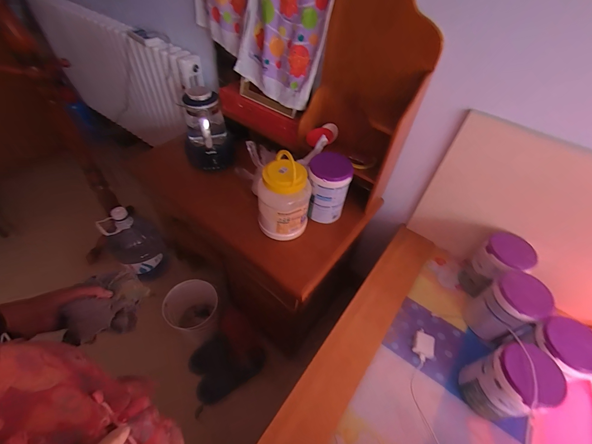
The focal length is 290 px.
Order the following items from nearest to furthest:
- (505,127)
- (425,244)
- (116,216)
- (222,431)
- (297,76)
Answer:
(505,127)
(297,76)
(425,244)
(222,431)
(116,216)

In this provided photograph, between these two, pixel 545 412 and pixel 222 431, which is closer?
pixel 545 412

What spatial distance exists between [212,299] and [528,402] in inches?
46.46

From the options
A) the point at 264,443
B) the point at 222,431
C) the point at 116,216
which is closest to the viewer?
the point at 264,443

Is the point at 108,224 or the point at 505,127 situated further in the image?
the point at 108,224

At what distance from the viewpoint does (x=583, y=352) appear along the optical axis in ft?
2.158

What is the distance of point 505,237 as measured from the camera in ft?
2.690

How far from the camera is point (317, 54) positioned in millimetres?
871

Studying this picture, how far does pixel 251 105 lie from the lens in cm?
110.5

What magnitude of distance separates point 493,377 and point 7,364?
2.673ft

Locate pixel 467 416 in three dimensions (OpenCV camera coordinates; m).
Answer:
(0.425, 0.483, 0.712)

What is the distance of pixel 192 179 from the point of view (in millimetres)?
1348

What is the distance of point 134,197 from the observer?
1.552 meters

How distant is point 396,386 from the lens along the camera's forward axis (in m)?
0.736

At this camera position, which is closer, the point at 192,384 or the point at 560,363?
the point at 560,363

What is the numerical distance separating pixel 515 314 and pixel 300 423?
0.594 m

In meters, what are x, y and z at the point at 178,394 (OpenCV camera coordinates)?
(-0.510, 0.749, 1.241)

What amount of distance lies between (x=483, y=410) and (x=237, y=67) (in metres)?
1.296

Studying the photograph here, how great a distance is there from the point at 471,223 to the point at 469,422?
59.5cm

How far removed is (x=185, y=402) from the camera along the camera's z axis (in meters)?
1.227

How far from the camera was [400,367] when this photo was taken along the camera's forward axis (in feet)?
2.512

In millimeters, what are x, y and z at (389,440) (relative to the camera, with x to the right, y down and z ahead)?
(216, 506, 663)

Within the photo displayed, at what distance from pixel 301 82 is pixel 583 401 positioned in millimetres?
1095
